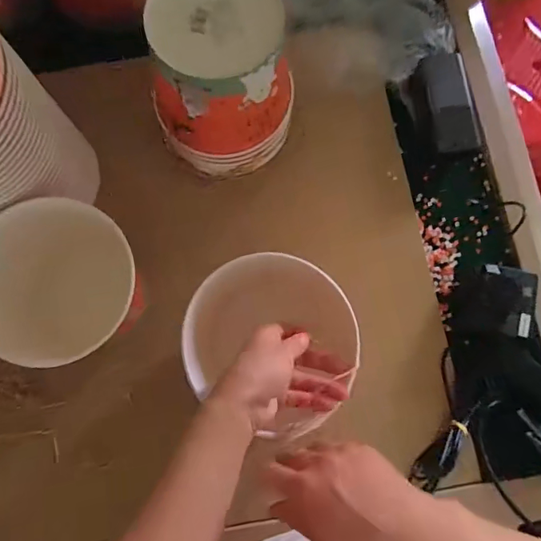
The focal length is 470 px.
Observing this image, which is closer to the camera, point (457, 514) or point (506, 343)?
point (457, 514)

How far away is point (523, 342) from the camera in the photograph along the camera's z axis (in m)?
0.548

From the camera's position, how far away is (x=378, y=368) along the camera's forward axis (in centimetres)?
58.3

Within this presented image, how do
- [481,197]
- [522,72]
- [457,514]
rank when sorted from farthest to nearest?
[522,72], [481,197], [457,514]

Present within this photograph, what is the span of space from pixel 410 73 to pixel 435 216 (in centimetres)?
18.6

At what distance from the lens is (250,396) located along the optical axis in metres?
0.364

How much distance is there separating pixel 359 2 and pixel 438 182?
0.251 metres

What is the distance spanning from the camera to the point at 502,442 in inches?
21.08

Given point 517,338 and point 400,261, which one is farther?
point 400,261

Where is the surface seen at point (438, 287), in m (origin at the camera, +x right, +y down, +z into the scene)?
(0.207, 0.021, 0.589)

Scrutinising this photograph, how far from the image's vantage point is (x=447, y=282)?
589 millimetres

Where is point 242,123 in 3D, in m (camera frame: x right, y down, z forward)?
(-0.030, -0.156, 0.491)

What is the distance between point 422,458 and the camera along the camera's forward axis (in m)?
0.537

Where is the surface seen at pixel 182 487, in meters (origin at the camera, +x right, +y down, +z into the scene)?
(-0.064, 0.155, 0.337)

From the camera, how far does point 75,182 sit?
0.547 metres

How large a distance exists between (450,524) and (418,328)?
30.4 cm

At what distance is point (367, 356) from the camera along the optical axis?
23.28 inches

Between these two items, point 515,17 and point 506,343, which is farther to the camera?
point 515,17

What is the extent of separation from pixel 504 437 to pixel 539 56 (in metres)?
0.668

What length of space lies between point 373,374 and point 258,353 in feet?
0.773

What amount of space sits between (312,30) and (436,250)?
330 millimetres

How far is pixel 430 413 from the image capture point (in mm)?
554

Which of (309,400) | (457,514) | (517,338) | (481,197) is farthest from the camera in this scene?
(481,197)
